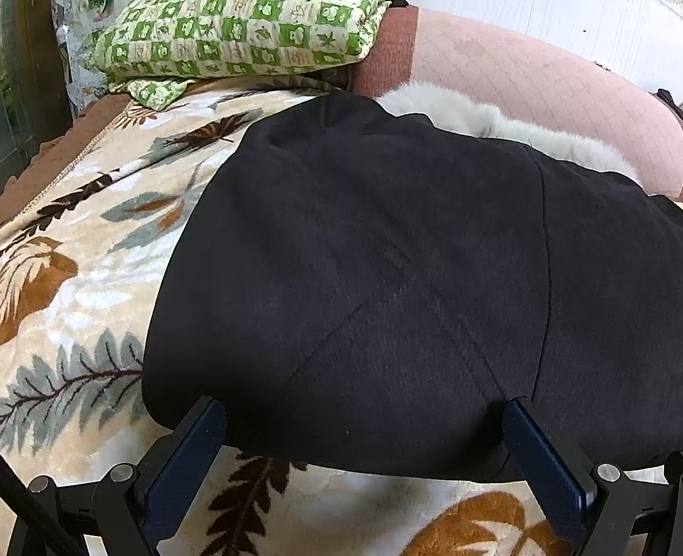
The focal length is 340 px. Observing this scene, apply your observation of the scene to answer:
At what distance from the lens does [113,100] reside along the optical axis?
1.503 ft

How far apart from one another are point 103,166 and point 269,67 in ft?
0.898

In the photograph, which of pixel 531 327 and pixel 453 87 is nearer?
pixel 531 327

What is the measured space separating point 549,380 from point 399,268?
0.239 feet

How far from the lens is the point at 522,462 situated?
82mm

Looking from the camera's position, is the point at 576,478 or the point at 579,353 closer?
the point at 576,478

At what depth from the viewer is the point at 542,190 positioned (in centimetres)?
15.3

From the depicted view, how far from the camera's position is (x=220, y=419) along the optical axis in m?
0.103

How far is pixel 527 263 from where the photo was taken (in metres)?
0.131

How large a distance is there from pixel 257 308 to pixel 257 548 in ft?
0.338

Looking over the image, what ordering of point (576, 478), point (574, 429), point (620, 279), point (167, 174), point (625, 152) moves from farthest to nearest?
point (625, 152)
point (167, 174)
point (620, 279)
point (574, 429)
point (576, 478)

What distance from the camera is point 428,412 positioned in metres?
0.106

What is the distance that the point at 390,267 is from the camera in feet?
0.430

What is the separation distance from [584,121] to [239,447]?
25.52 inches

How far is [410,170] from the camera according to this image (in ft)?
0.530

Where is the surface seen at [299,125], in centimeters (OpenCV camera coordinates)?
(-2.7, -9.6, 20.0)

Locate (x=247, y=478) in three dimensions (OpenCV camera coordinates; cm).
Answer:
(-4.5, 9.1, 13.5)

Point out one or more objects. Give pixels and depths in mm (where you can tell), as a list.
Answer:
- blanket (62, 276)
- coat (423, 276): 129 mm
- folded quilt (252, 8)
